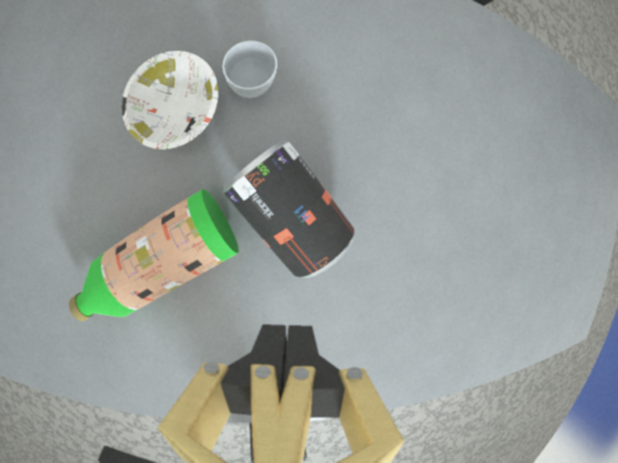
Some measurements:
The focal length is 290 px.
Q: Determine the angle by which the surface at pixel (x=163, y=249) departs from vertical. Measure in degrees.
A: 79 degrees
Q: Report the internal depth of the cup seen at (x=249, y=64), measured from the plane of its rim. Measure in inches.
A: 1.3 inches
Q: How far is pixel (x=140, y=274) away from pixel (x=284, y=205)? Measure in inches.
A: 5.5 inches
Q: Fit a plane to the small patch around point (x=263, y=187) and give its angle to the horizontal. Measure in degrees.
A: 9 degrees
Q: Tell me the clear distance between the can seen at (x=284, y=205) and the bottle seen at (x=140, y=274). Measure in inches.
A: 0.6 inches
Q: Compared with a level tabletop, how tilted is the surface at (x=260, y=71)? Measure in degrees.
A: 0 degrees
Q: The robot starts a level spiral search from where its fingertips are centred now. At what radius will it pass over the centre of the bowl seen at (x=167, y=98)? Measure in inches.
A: 6.4 inches
